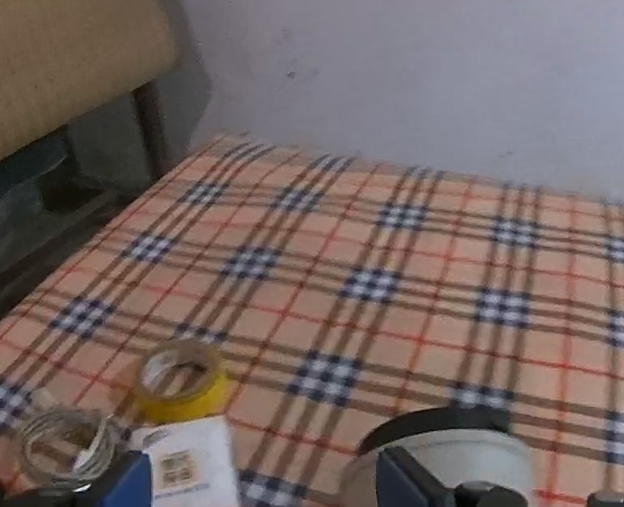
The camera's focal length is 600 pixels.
ok so the spot at (576,233) and the spot at (136,67), which one is further away from the camera in this shot
[A] the spot at (136,67)
[B] the spot at (576,233)

A

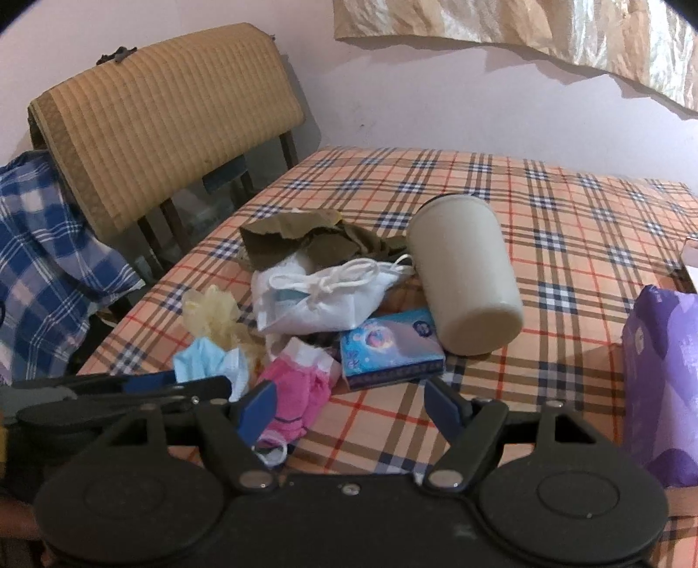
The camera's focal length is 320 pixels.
ok so the spot at (156,307) and the spot at (107,265), which one is further away from the camera in this shot
[A] the spot at (107,265)
[B] the spot at (156,307)

A

